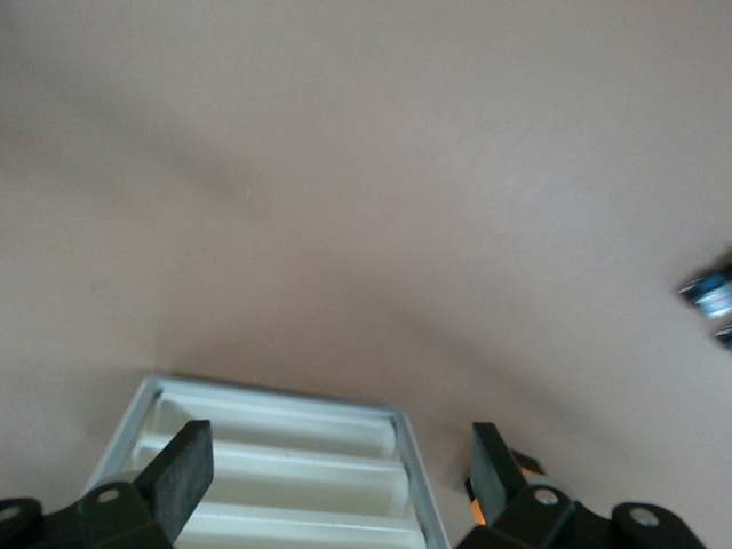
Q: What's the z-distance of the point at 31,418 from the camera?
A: Estimated at 47.6 centimeters.
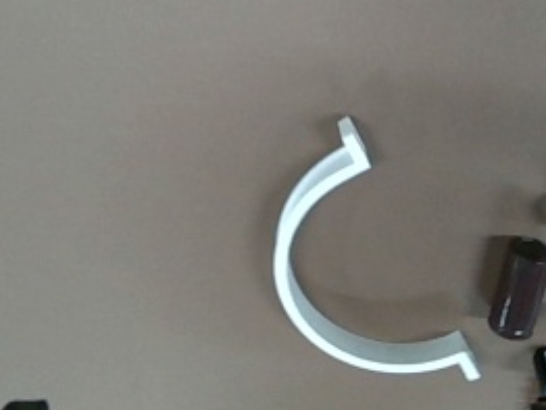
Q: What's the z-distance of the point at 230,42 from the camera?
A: Estimated at 46.0 centimeters.
